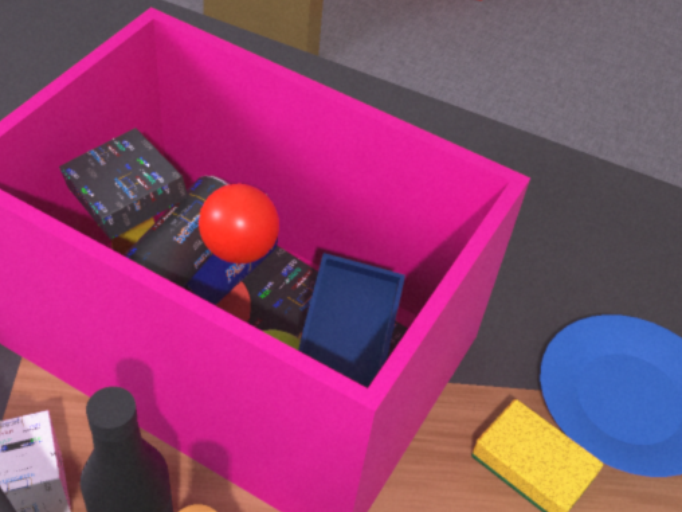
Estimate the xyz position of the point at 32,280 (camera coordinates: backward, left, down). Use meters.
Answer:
(-0.736, 0.244, 0.019)

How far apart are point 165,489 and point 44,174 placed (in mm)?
314

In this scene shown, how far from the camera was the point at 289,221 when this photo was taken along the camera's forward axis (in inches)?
36.72

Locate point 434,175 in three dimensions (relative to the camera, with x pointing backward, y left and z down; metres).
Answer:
(-0.787, -0.079, -0.068)

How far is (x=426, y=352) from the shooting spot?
2.220ft

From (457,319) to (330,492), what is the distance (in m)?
0.17

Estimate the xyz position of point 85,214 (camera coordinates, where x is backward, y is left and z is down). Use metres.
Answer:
(-0.886, 0.244, -0.040)

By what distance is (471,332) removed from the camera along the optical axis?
34.27 inches

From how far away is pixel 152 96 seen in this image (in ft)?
2.95

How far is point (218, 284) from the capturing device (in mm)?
809

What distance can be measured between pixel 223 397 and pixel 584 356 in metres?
0.39

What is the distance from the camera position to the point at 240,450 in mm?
741

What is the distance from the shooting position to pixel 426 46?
2.73 metres

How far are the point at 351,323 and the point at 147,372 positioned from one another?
171mm

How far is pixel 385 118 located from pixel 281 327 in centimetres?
22.2

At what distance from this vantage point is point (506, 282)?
0.97 metres

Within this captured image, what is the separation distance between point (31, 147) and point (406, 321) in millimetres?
386

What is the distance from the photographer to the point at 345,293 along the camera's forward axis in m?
0.78

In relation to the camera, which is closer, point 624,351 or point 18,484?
point 18,484
